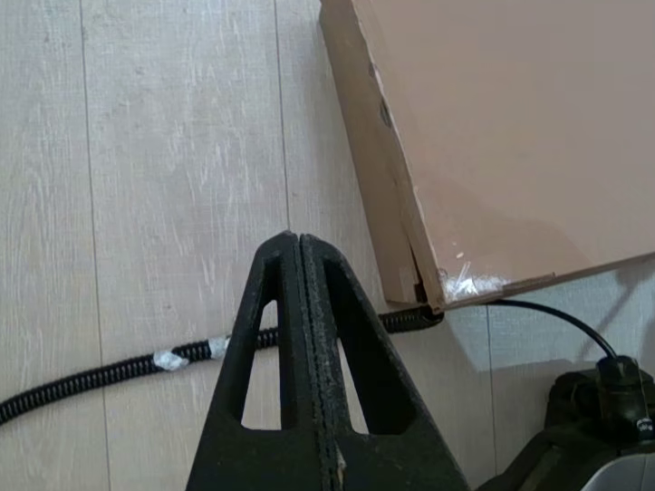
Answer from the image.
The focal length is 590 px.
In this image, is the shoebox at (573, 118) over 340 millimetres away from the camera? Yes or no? Yes
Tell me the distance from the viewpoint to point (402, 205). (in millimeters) 520 millimetres
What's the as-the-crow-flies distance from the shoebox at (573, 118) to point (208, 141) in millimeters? 335 millimetres
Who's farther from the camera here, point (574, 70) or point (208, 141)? Point (208, 141)
